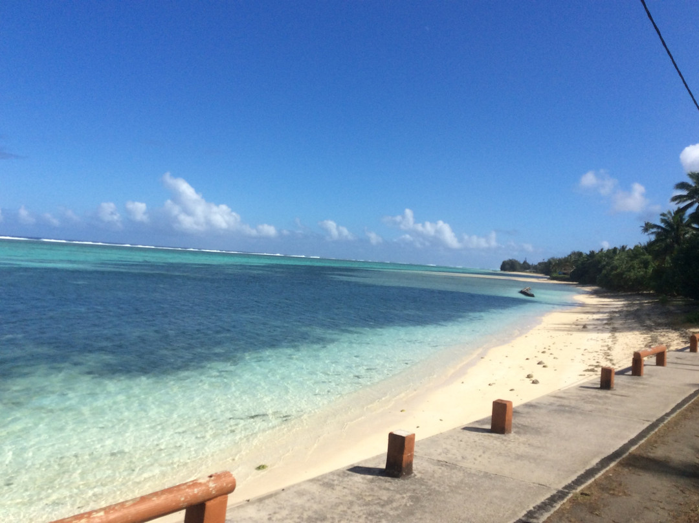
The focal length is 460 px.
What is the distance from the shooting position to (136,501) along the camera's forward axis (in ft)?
9.35

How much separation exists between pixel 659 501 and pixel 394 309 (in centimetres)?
2853

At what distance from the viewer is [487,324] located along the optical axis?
2717cm

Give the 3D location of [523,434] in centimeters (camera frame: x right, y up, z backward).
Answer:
(251, -249, -662)

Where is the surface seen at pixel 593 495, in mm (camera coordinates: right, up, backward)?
(2509, -2409, -4730)

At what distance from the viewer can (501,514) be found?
14.1ft

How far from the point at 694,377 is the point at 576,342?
32.3 feet

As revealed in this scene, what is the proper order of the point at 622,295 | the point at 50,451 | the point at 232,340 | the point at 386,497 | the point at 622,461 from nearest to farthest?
the point at 386,497
the point at 622,461
the point at 50,451
the point at 232,340
the point at 622,295

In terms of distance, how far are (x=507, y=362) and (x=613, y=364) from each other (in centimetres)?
321

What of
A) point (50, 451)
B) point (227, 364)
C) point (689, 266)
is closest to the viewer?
point (50, 451)

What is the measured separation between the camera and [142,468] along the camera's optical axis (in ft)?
23.9

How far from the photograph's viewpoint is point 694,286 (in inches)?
1078

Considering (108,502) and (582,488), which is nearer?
(582,488)

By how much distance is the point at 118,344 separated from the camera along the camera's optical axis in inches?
643

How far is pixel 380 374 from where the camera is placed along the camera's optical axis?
1416 centimetres

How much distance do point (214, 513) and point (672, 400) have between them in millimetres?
8750

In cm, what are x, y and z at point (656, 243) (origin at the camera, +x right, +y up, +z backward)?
(3119, 181, -4666)

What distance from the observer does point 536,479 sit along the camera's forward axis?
200 inches

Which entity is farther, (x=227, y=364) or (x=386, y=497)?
(x=227, y=364)

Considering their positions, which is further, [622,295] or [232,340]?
[622,295]

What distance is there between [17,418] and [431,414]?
27.5 ft

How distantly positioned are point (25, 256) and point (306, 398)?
3325 inches

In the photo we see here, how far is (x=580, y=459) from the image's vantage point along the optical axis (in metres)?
5.70
